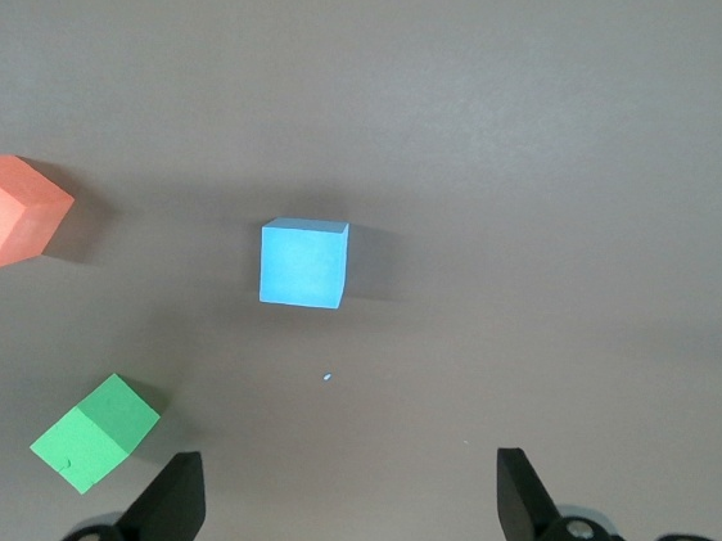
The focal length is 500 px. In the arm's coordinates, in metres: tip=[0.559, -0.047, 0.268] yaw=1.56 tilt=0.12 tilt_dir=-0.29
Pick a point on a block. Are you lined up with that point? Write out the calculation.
Block: at (18, 207)
Going straight down, the gripper lands at: (377, 273)
Gap right in the image ≈ -0.262 m
Gap up in the image ≈ 0.065 m
Image right, in the arm's axes = (cos(yaw), sin(yaw)) = (cos(1.56), sin(1.56)) = (0.011, 1.000)
Image up, in the arm's axes = (-sin(yaw), cos(yaw)) = (-1.000, 0.011)
Move = gap right × image right + gap up × image up = -0.262 × (0.011, 1.000) + 0.065 × (-1.000, 0.011) = (-0.068, -0.261) m
New position = tip + move = (0.559, -0.047) + (-0.068, -0.261) = (0.491, -0.308) m
Distance to move = √((-0.068)² + (-0.261)²) = 0.270 m
Lined up (within 0.02 m)? 0.270 ≥ 0.02, so no
